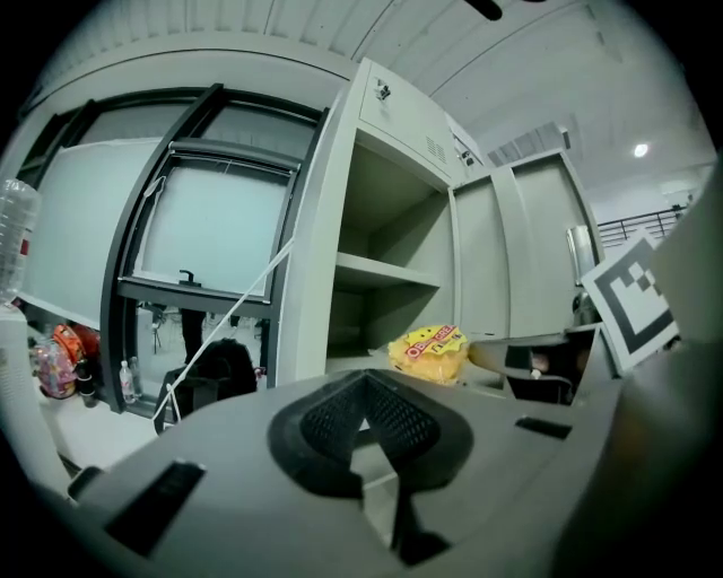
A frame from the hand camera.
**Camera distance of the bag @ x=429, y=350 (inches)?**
6.0 in

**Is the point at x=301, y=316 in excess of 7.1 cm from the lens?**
Yes

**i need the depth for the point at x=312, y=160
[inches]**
34.8 in

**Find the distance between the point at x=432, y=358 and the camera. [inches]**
5.9 in

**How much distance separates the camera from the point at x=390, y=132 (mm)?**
258 mm

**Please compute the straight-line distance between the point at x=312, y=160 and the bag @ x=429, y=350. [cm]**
117.7 cm

